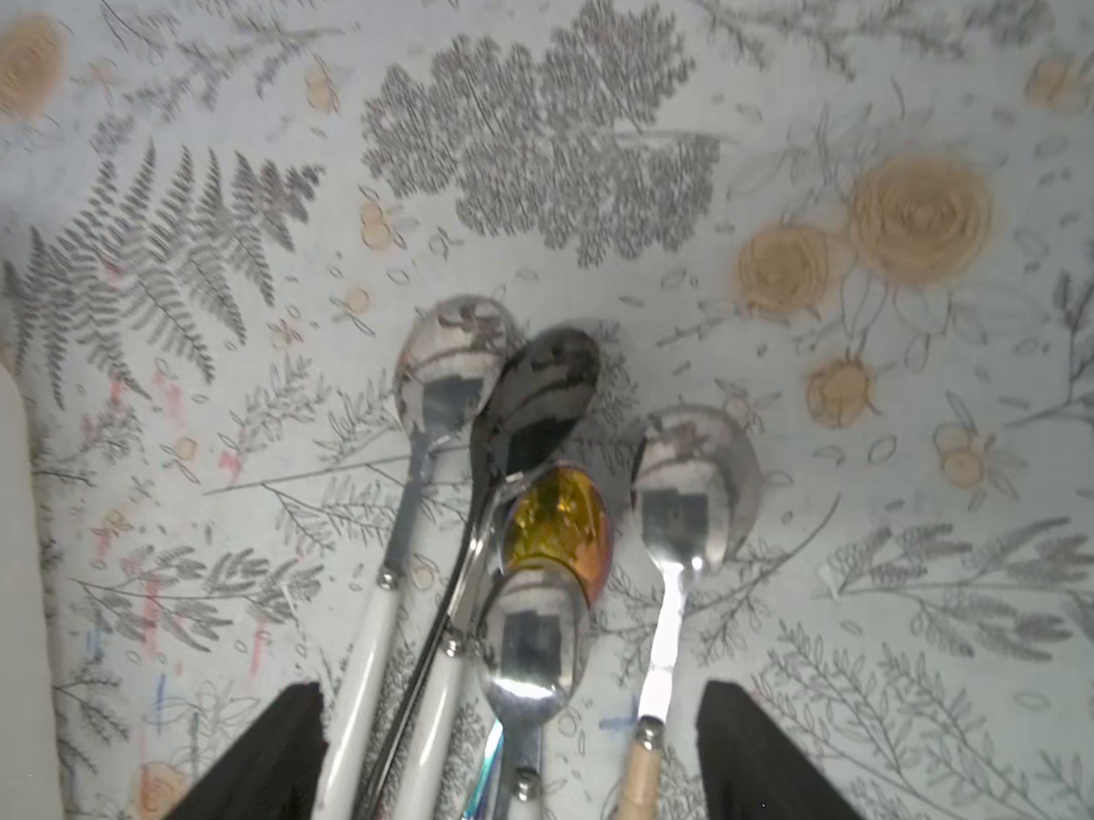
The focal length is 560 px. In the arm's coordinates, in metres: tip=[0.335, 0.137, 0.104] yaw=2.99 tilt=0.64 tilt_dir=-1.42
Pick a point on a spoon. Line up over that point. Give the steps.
Spoon: pixel (697, 530)
Going straight down, the gripper lands at: (567, 614)
Offset right in the picture ≈ 0.039 m
Offset up in the picture ≈ 0.023 m
Picture right, in the arm's axes = (cos(yaw), sin(yaw)) = (cos(2.99), sin(2.99)) = (-0.989, 0.151)
Picture up, in the arm's axes = (-sin(yaw), cos(yaw)) = (-0.151, -0.989)
Move = offset right · picture right + offset up · picture up = 0.039 · (-0.989, 0.151) + 0.023 · (-0.151, -0.989) = (-0.042, -0.017) m
Target = tip + move = (0.335, 0.137) + (-0.042, -0.017) = (0.293, 0.120) m
Length of the move = √((-0.042)² + (-0.017)²) = 0.045 m
Lined up before the move (within 0.02 m)? 0.045 ≥ 0.02, so no
